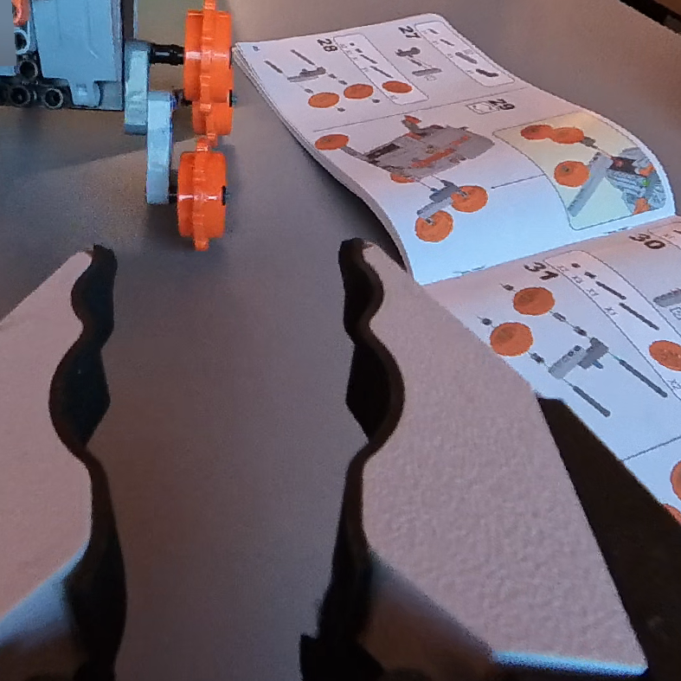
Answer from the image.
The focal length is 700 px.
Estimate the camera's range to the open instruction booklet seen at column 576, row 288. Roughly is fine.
26 cm.
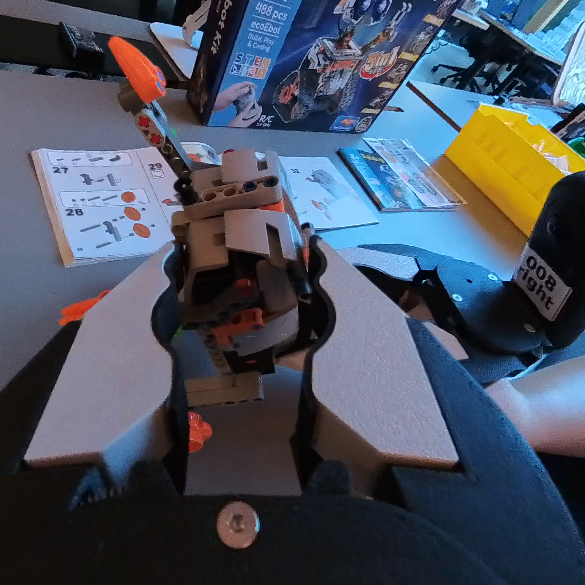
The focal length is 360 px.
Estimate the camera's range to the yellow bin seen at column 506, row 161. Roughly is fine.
67 cm.
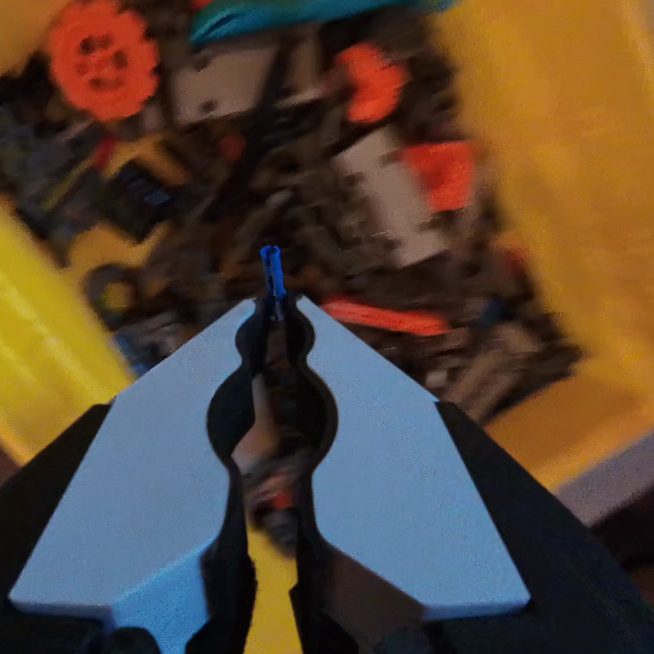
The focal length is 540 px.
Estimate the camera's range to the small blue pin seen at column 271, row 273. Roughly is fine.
15 cm.
